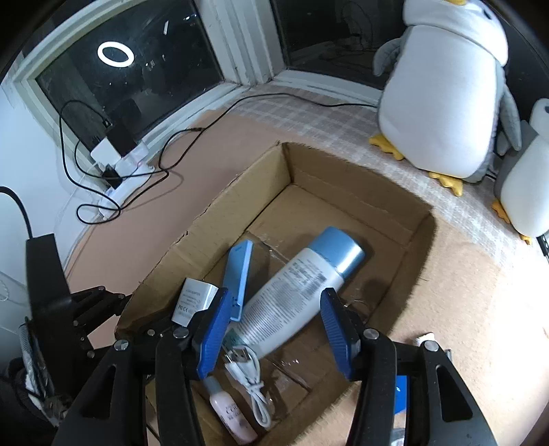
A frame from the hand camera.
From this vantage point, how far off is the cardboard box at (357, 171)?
~17 cm
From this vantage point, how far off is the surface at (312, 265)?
~16 cm
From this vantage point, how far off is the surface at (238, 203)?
~20 cm
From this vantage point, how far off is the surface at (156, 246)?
~25 cm
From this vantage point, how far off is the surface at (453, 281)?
~16 cm
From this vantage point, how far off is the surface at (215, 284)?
~21 cm
